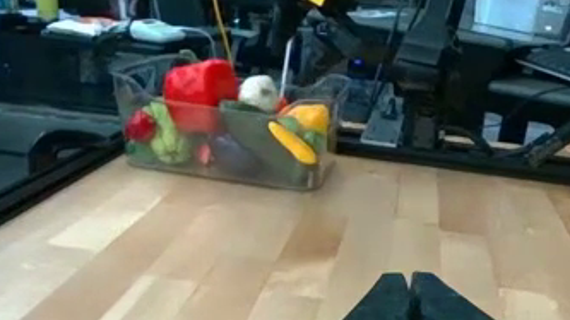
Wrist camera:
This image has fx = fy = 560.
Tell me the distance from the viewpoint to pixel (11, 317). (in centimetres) Roughly 38 cm.
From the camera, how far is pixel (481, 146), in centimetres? Roughly 76 cm.
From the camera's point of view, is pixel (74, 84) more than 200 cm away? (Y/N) Y.
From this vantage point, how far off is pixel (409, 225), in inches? Roughly 22 in.
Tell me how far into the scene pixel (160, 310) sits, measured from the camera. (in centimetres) Roughly 39 cm.
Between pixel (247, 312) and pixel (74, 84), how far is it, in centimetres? Roughly 361 cm.
